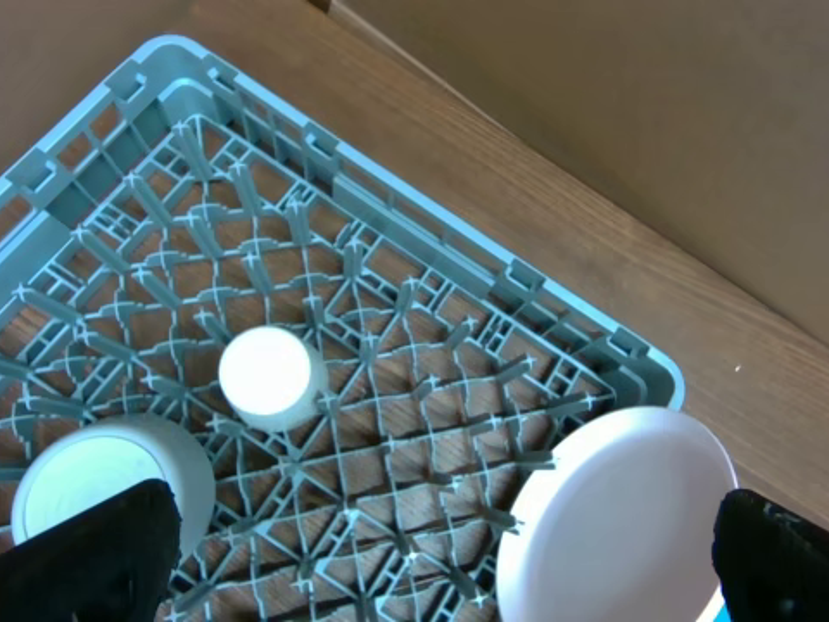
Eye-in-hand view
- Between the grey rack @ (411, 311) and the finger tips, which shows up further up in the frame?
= the grey rack @ (411, 311)
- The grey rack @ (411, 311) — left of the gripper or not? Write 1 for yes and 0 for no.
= 1
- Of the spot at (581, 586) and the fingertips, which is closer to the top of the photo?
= the fingertips
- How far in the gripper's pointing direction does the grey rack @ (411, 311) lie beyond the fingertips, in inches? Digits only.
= 14.8
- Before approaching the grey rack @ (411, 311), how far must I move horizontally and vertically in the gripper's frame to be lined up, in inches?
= left by 1.3 and down by 5.7
